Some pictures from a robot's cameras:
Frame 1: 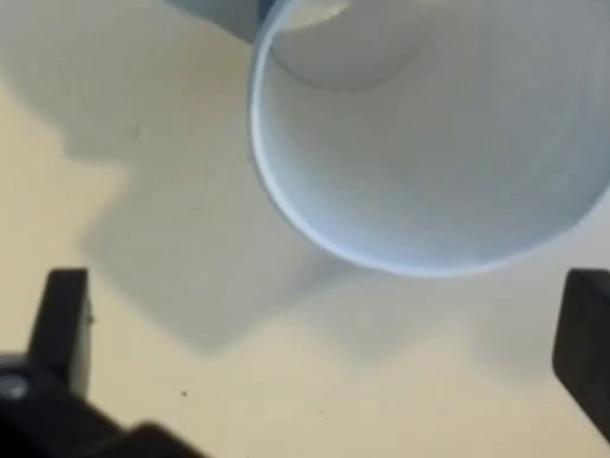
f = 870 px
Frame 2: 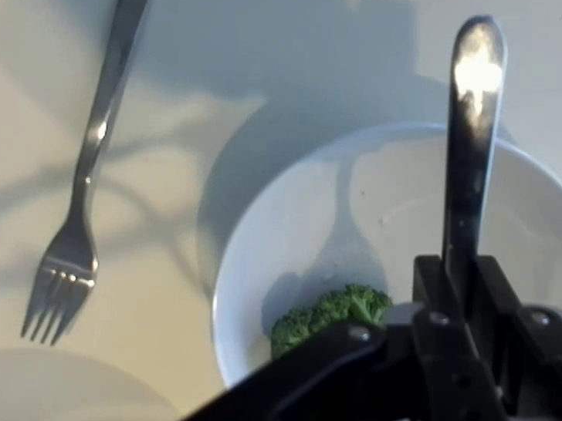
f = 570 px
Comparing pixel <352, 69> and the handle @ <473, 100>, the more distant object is pixel <352, 69>.
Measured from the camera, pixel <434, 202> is 0.289 metres away.
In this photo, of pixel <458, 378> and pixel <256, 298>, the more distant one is pixel <256, 298>.
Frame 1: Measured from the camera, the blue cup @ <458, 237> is 0.218 metres away.
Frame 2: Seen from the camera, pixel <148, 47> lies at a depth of 0.293 metres.
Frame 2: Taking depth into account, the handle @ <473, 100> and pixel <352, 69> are 0.146 metres apart.
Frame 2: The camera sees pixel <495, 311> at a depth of 0.131 metres.
